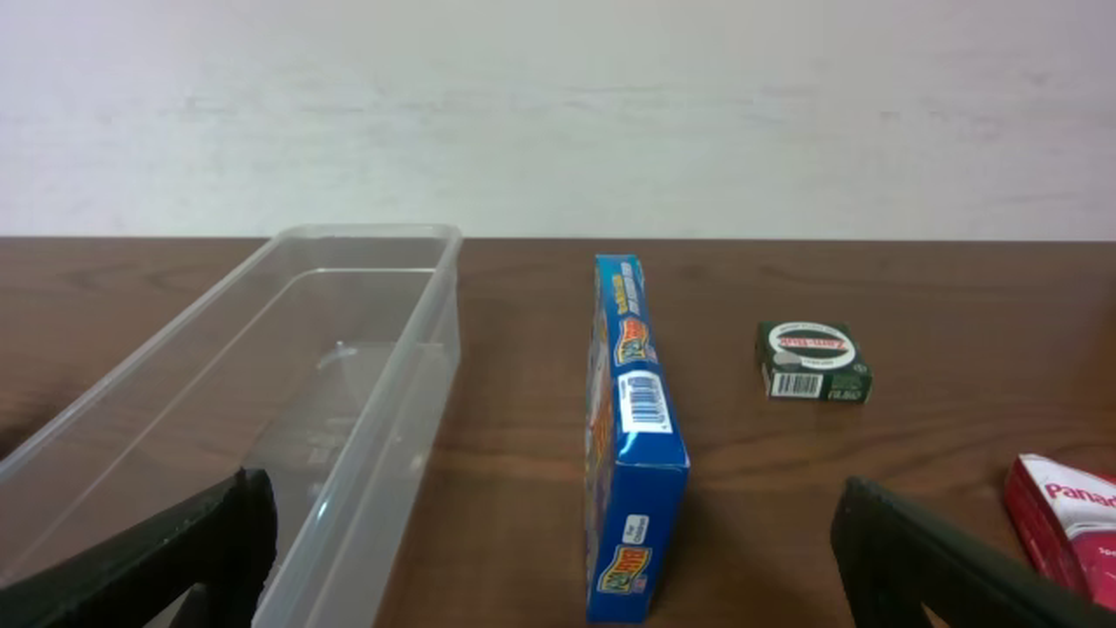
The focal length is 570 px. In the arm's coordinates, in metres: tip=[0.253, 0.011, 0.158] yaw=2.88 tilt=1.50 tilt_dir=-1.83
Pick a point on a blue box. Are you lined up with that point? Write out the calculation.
Blue box: pixel (637, 461)
Spot straight below the gripper: below the picture
Offset right in the picture ≈ 0.025 m
Offset up in the picture ≈ 0.084 m
Picture right, in the arm's axes = (cos(yaw), sin(yaw)) = (cos(2.88), sin(2.88)) = (-0.966, 0.259)
Picture up, in the arm's axes = (-sin(yaw), cos(yaw)) = (-0.259, -0.966)
Move = offset right × picture right + offset up × picture up = 0.025 × (-0.966, 0.259) + 0.084 × (-0.259, -0.966) = (-0.046, -0.075) m
Target = tip + move = (0.253, 0.011) + (-0.046, -0.075) = (0.207, -0.064) m
Distance to move = √((-0.046)² + (-0.075)²) = 0.088 m
Lined up (within 0.02 m)? 0.088 ≥ 0.02, so no
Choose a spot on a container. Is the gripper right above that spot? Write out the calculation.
Container: pixel (288, 382)
Spot straight below the gripper: below the picture
Offset right in the picture ≈ -0.196 m
Offset up in the picture ≈ 0.254 m
Picture right, in the arm's axes = (cos(yaw), sin(yaw)) = (cos(2.88), sin(2.88)) = (-0.966, 0.259)
Picture up, in the arm's axes = (-sin(yaw), cos(yaw)) = (-0.259, -0.966)
Move = offset right × picture right + offset up × picture up = -0.196 × (-0.966, 0.259) + 0.254 × (-0.259, -0.966) = (0.124, -0.296) m
Target = tip + move = (0.253, 0.011) + (0.124, -0.296) = (0.377, -0.285) m
Distance to move = √(0.124² + (-0.296)²) = 0.321 m
Lined up (within 0.02 m)? 0.321 ≥ 0.02, so no
